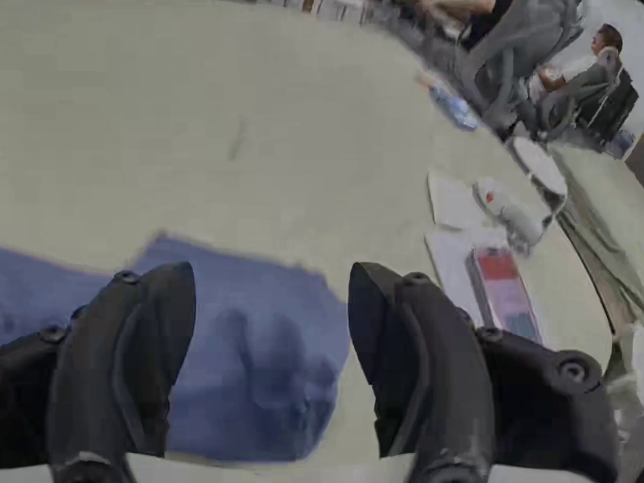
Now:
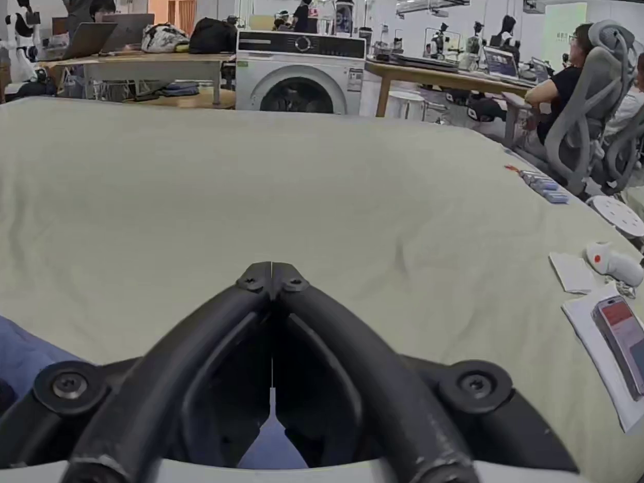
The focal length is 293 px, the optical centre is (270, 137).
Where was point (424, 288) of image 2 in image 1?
[253, 177]
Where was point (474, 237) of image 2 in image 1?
[339, 136]
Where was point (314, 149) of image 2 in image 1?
[204, 31]
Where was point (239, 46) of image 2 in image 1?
out of view
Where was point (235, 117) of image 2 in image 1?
out of view
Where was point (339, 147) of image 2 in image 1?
[232, 31]
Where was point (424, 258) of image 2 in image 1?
[268, 146]
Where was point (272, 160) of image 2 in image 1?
[154, 39]
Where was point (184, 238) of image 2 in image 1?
[39, 112]
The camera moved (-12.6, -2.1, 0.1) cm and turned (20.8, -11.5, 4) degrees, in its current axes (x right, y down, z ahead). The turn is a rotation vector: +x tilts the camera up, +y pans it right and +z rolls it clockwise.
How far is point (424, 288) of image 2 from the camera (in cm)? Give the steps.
Match in image 1: (253, 177)
Lens distortion: too large to triangulate
Depth by eye ≈ 27.6 cm
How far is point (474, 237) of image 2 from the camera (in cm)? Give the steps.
Match in image 1: (339, 136)
Lens distortion: too large to triangulate
Depth by eye ≈ 35.7 cm
